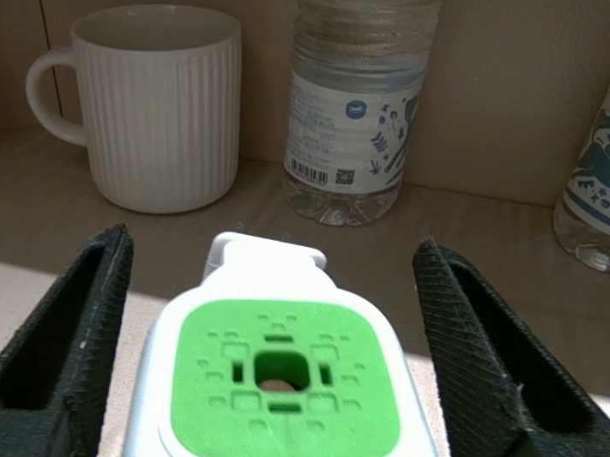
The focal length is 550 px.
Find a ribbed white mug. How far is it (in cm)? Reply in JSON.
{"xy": [158, 106], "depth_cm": 28.2}
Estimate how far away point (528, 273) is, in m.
0.287
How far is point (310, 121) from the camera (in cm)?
28.6
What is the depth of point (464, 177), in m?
0.343
